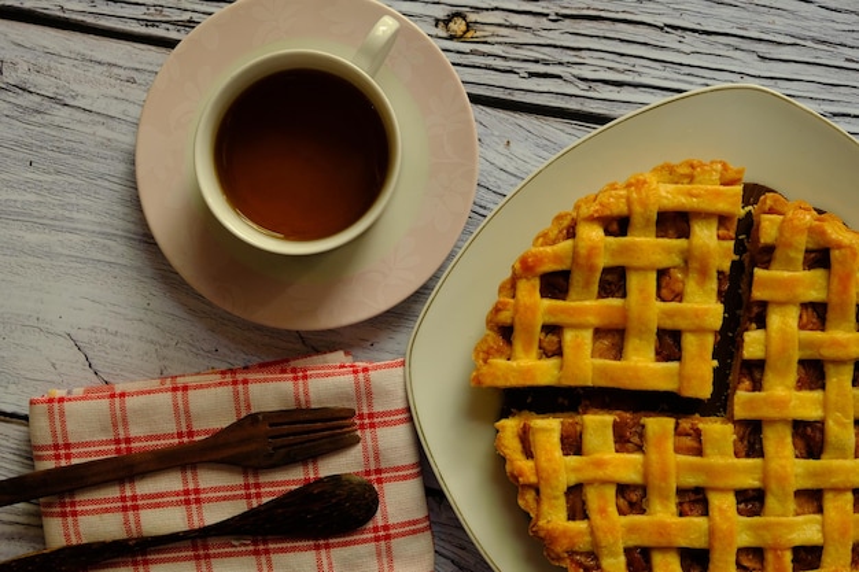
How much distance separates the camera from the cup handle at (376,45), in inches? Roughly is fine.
Roughly 22 inches.
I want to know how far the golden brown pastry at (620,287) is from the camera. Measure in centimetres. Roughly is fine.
About 58 centimetres from the camera.
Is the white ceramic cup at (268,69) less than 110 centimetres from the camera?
yes
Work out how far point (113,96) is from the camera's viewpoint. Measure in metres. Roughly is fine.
About 0.62 metres.
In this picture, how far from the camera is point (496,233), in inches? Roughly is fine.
Close to 24 inches.
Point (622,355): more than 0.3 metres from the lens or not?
yes
